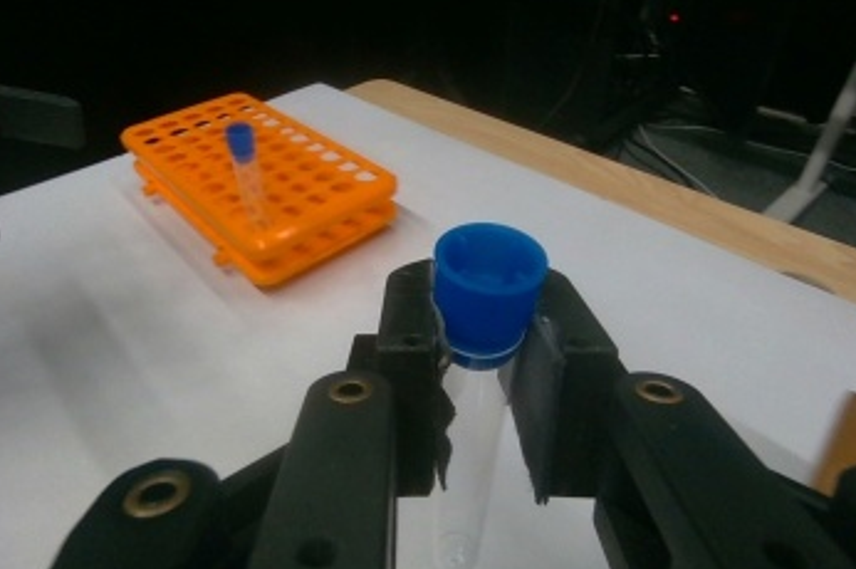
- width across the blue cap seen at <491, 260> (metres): 0.015
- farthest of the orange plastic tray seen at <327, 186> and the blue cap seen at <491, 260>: orange plastic tray
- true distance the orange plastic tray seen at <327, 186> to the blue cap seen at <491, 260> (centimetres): 31.2
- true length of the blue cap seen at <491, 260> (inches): 0.9
